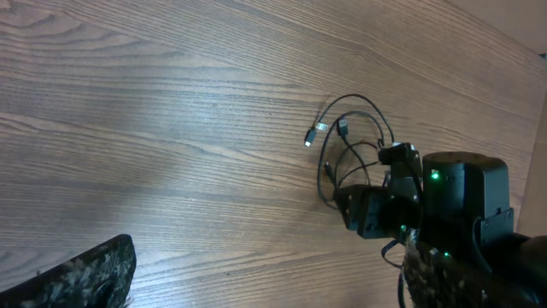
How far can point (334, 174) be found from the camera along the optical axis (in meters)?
0.506

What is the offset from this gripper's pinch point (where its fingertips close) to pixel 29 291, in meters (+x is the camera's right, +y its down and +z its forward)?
(-0.051, -0.005, -0.037)

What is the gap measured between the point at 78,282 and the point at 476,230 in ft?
1.009

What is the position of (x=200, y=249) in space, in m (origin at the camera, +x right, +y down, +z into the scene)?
(-0.112, 0.144, 0.421)

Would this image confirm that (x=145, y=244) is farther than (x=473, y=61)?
No

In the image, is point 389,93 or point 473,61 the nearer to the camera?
point 389,93

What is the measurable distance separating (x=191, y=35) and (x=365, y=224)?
34.7cm

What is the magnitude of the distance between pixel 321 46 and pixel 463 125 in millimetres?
415

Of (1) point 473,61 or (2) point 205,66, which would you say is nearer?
(2) point 205,66

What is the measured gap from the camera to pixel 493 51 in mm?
656

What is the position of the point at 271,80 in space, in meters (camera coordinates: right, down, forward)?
(-0.005, -0.116, 0.437)

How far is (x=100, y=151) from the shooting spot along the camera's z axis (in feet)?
1.161

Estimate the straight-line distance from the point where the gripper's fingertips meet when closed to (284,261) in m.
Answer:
0.416

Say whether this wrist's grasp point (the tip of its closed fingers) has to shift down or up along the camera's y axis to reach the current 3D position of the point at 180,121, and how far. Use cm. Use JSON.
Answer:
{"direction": "up", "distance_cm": 8.0}

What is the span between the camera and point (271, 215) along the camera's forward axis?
0.462 metres

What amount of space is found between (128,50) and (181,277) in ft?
1.073

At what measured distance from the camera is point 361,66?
19.88 inches

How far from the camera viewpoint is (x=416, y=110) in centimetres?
57.4

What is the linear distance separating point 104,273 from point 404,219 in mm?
333

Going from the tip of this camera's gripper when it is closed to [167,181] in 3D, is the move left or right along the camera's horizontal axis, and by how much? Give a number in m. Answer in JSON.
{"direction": "left", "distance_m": 0.150}

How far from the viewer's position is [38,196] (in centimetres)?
33.2

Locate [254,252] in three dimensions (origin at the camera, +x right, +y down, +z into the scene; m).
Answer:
(-0.033, 0.162, 0.457)

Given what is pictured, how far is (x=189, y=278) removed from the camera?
418 millimetres

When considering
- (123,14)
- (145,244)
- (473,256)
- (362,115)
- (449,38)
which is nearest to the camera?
(473,256)

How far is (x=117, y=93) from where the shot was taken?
35.4cm

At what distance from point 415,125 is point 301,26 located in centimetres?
31.8

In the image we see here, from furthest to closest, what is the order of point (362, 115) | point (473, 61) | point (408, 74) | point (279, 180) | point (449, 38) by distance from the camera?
point (473, 61) > point (449, 38) > point (408, 74) > point (362, 115) > point (279, 180)
